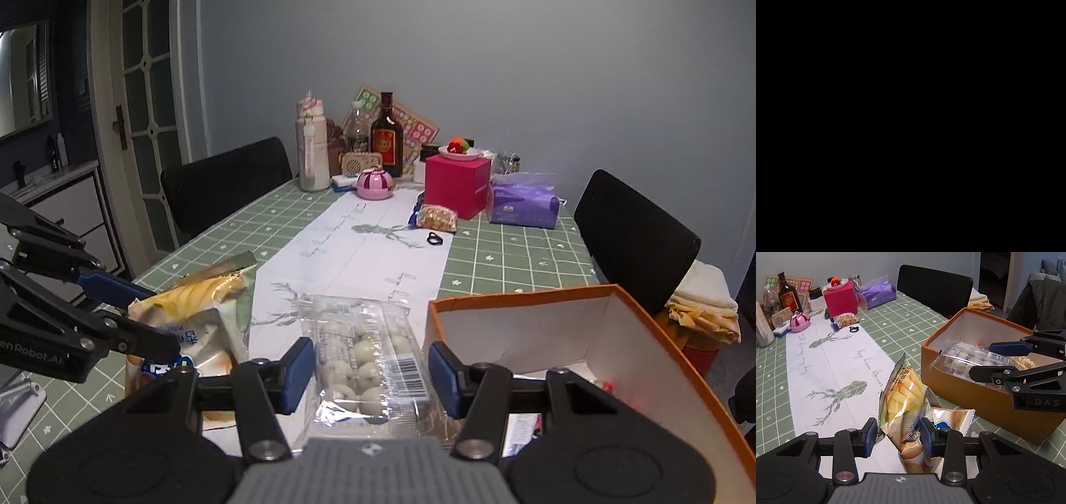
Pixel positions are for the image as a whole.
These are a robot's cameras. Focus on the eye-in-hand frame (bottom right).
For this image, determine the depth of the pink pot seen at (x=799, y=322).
From the lens, the pink pot seen at (x=799, y=322) is about 62.5 centimetres away.
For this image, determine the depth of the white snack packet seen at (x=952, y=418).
From the lens, the white snack packet seen at (x=952, y=418) is about 16.5 centimetres away.
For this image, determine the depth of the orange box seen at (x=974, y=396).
From the lens, the orange box seen at (x=974, y=396) is about 33.0 centimetres away.
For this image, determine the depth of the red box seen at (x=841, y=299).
From the lens, the red box seen at (x=841, y=299) is about 63.5 centimetres away.
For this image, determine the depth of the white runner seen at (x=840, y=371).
From the lens, the white runner seen at (x=840, y=371) is about 46.6 centimetres away.
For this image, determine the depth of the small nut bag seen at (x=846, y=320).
From the lens, the small nut bag seen at (x=846, y=320) is about 61.8 centimetres away.
